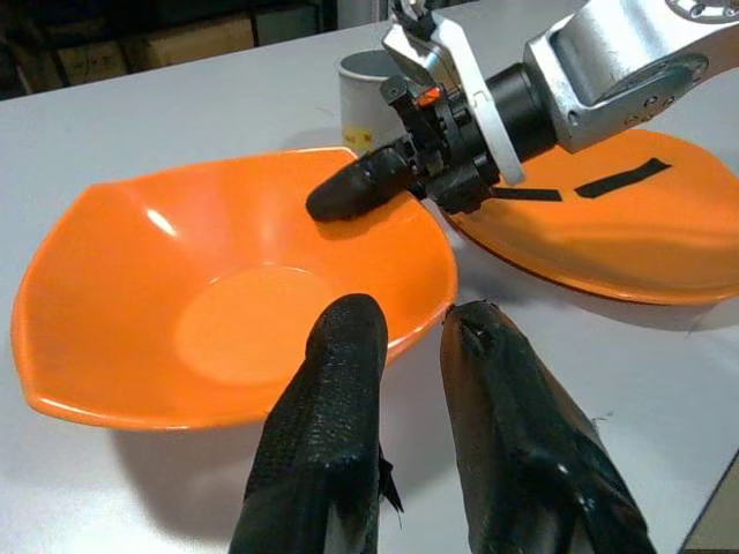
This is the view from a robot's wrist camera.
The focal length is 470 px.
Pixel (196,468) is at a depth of 8 in.
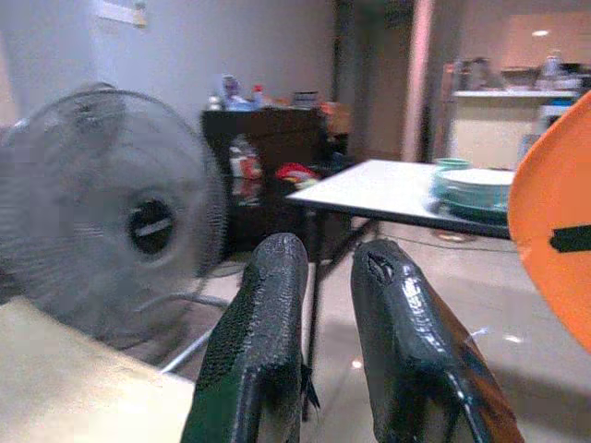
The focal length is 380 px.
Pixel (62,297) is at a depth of 23 in.
